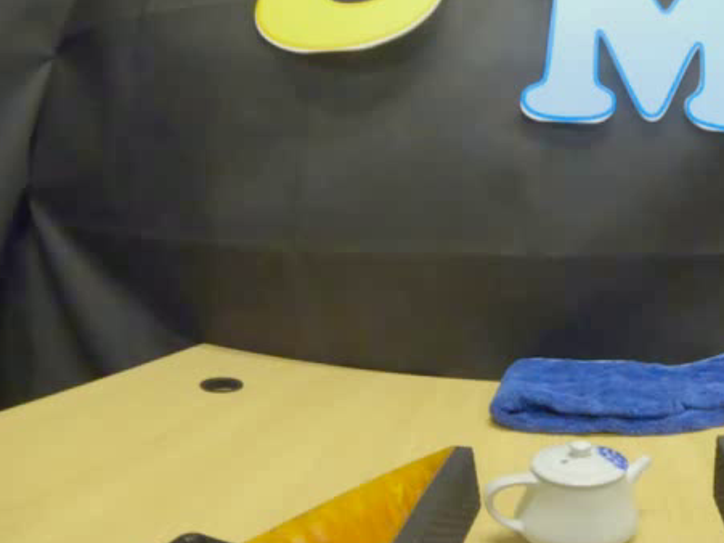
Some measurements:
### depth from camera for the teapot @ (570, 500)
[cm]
27.6 cm

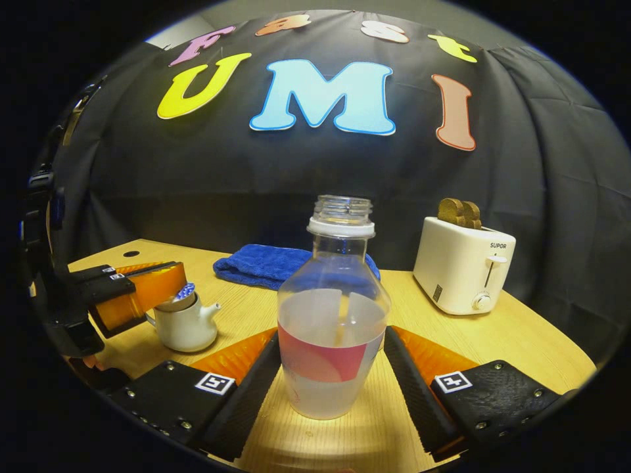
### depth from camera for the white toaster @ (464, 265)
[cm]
25.1 cm

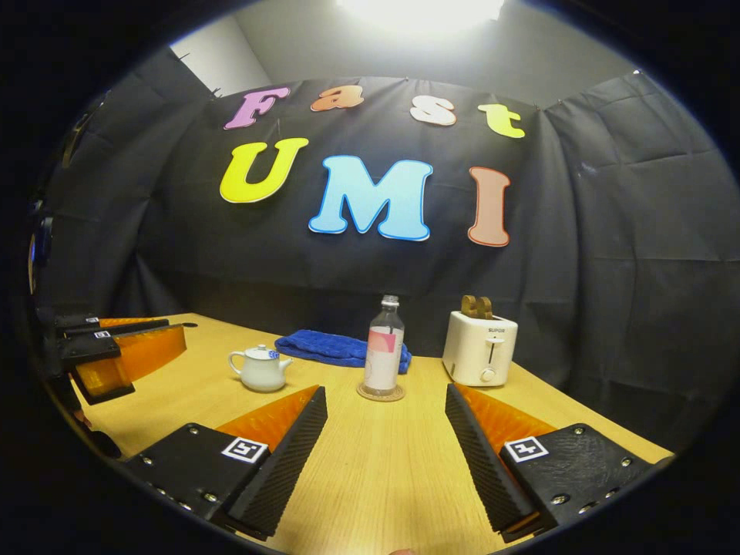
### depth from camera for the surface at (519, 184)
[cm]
68.4 cm

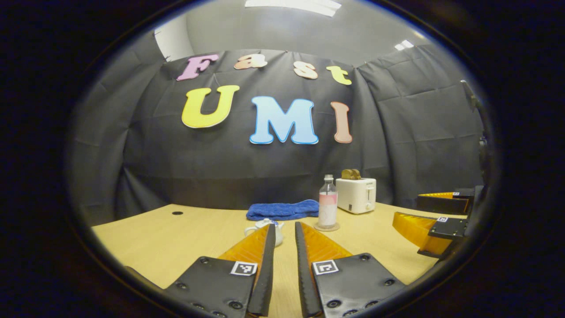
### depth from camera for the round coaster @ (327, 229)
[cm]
41.7 cm

